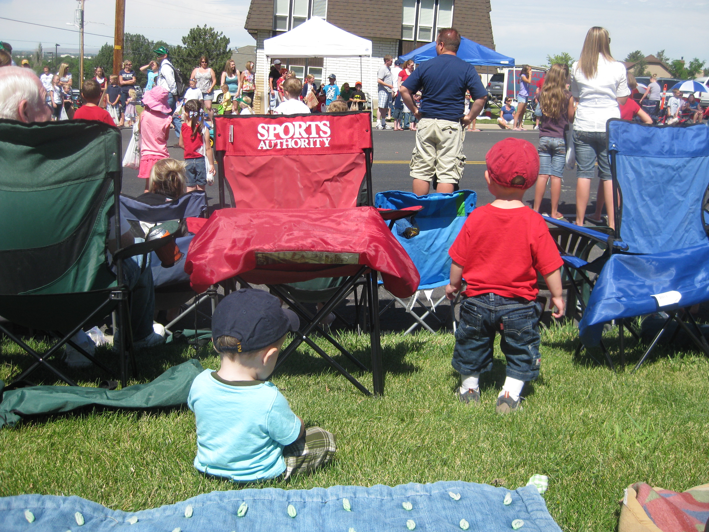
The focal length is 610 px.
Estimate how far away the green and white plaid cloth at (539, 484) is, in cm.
239.6
